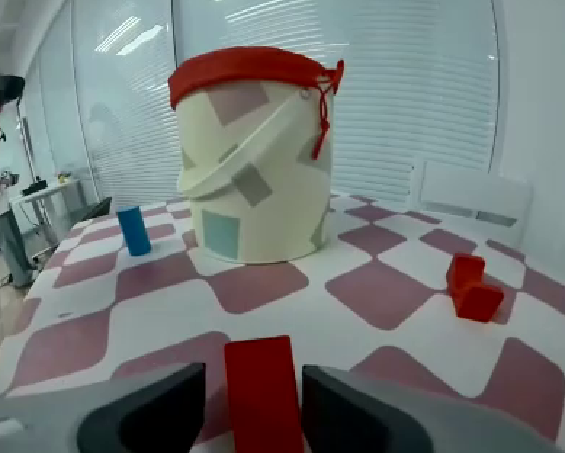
the surface at column 111, row 376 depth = 9.3 centimeters
the surface at column 150, row 366 camera range = 10.6 centimeters
the surface at column 167, row 99 z-depth = 86.5 centimeters
the surface at column 122, row 240 depth estimate = 29.2 centimeters
depth of the surface at column 304, row 125 = 19.0 centimeters
measured distance the surface at column 266, row 189 to the surface at column 111, row 376 = 18.8 centimeters
